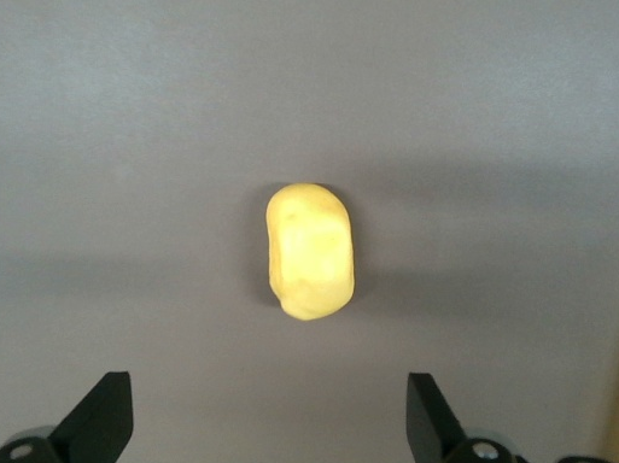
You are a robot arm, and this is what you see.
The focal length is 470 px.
The spot at pixel (402, 423) and the spot at pixel (338, 303): which one is nearer to the camera?
(1) the spot at pixel (402, 423)
(2) the spot at pixel (338, 303)
2

How far into the scene is the spot at pixel (403, 5), counting from the camera?
(1) 1.246m
(2) 0.490m
(3) 0.782m
(4) 0.308m
4

Quick sanity check: the spot at pixel (21, 422) more than 0.5m out from the camera?
(1) No
(2) Yes
1

Let me know the depth of the spot at pixel (552, 188).
(1) 0.093m
(2) 0.049m
(3) 0.334m
(4) 0.177m
3

Compute the depth of the spot at pixel (597, 128) in camera coordinates.
(1) 1.521m
(2) 0.704m
(3) 0.326m
(4) 3.286m
3

How far is the spot at pixel (501, 275) from where the picture was taken?
(1) 0.116m
(2) 0.348m
(3) 0.201m
2

Q: distance between the spot at pixel (597, 128) and the spot at pixel (403, 5)?
(1) 0.159m
(2) 0.343m
1

